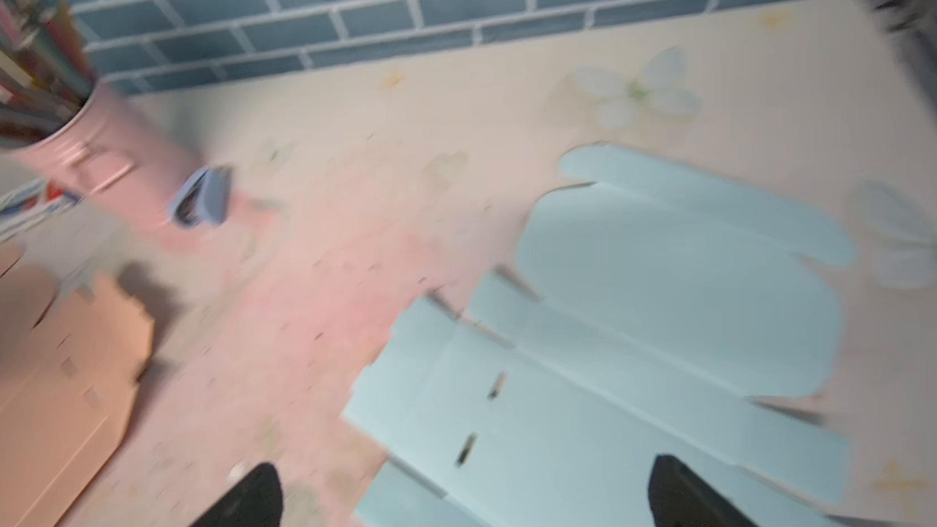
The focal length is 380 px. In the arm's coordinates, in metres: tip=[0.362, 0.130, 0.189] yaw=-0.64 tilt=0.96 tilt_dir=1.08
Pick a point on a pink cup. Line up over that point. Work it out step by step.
Pink cup: pixel (109, 156)
Going straight down, the gripper lands at: (512, 474)
Gap right in the picture ≈ -0.320 m
Gap up in the picture ≈ 0.228 m
Picture right, in the arm's axes = (cos(yaw), sin(yaw)) = (cos(-0.64), sin(-0.64)) = (0.802, -0.597)
Picture up, in the arm's axes = (-sin(yaw), cos(yaw)) = (0.597, 0.802)
Move = gap right × picture right + gap up × picture up = -0.320 × (0.802, -0.597) + 0.228 × (0.597, 0.802) = (-0.121, 0.374) m
New position = tip + move = (0.362, 0.130) + (-0.121, 0.374) = (0.241, 0.504) m
Distance to move = √((-0.121)² + 0.374²) = 0.393 m
Lined up before the move (within 0.02 m)? 0.393 ≥ 0.02, so no
